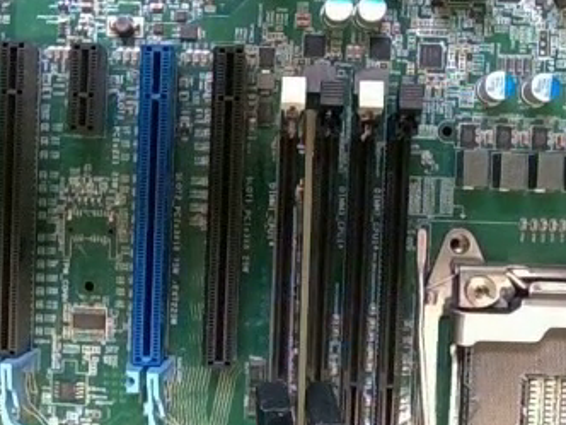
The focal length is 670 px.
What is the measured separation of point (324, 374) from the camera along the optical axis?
7.63 inches

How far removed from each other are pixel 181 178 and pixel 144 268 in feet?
0.095

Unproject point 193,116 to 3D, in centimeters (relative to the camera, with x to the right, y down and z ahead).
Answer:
(-2.6, -2.8, 19.5)

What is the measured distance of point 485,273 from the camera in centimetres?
19.2

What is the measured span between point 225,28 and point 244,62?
15 mm

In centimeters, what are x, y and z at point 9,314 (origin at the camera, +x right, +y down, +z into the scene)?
(-7.7, 2.9, 18.5)

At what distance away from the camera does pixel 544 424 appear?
19.6 cm

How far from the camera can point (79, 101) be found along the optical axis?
0.604 ft

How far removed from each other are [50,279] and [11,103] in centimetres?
5.2

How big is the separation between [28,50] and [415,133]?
110 millimetres

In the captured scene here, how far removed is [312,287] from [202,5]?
0.088 m

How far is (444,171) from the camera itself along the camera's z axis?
0.643 feet

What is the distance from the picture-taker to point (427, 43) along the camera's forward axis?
0.195 m

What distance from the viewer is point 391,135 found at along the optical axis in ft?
0.621

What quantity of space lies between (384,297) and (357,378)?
24mm

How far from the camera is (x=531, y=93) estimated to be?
190mm

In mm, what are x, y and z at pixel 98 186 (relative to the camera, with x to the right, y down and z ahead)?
(-54, -8, 194)

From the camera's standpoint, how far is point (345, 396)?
193 millimetres
